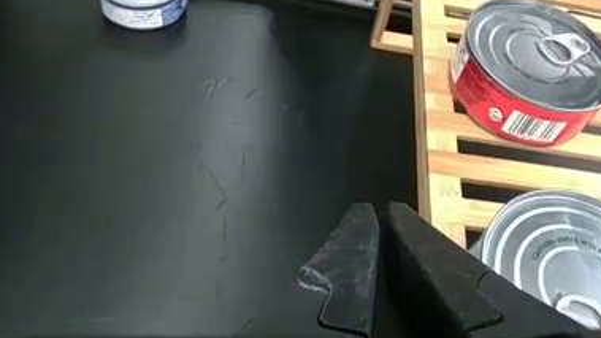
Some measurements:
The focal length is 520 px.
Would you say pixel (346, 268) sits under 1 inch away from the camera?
nope

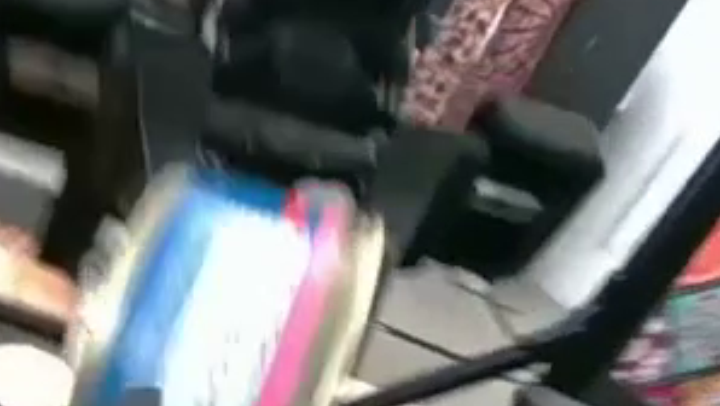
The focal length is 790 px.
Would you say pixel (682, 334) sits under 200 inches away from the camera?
yep

